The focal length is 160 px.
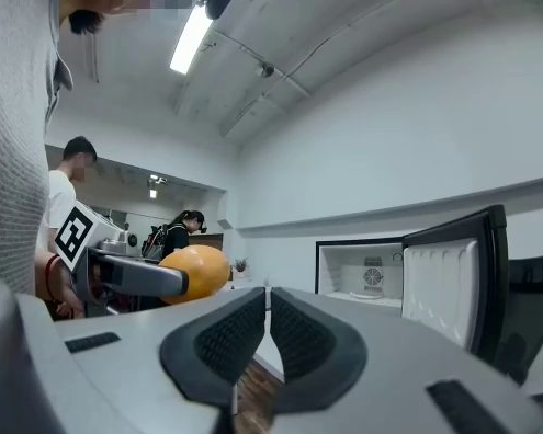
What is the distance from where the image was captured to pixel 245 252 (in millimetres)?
2424

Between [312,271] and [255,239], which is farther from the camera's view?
[255,239]

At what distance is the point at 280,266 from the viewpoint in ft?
6.007

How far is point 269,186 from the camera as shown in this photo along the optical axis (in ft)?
6.862

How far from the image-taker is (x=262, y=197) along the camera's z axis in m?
2.164

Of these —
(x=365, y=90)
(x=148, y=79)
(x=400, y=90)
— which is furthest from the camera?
(x=148, y=79)

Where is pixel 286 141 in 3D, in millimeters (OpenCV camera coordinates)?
(198, -940, 1956)

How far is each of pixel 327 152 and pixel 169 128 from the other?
2.299 meters

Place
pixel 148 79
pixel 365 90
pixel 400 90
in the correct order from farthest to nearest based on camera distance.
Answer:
pixel 148 79 > pixel 365 90 > pixel 400 90

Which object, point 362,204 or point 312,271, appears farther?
point 312,271

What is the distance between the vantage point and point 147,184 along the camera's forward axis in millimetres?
4176

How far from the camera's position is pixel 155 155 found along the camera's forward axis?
195.2cm

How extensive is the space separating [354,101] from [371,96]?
0.166 m

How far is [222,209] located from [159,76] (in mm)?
2257

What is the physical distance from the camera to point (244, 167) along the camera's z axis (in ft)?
8.854

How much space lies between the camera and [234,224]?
2.622 m

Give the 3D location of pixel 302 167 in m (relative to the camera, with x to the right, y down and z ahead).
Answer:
(0.331, -0.531, 1.709)

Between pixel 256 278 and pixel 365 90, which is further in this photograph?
pixel 256 278

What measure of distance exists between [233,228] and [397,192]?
2.226 metres

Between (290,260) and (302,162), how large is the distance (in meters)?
1.051

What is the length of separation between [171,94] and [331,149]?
8.113ft

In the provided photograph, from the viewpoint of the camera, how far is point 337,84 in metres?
1.433

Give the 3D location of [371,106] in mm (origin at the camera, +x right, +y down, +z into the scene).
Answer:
(874, -937, 1144)
